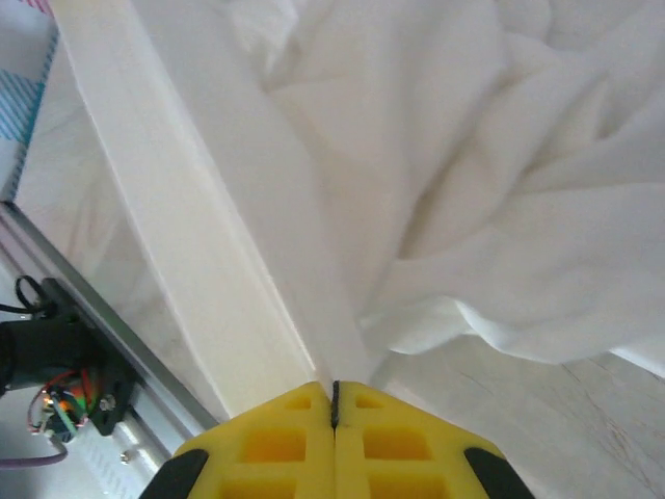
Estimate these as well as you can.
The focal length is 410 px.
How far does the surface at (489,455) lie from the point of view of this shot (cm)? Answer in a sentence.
In camera coordinates, the surface at (489,455) has a depth of 6.1 cm.
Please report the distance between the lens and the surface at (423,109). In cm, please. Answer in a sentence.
The surface at (423,109) sits 17.3 cm from the camera.
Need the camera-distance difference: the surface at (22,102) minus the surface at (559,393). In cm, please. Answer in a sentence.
The extra depth of the surface at (22,102) over the surface at (559,393) is 36.7 cm.
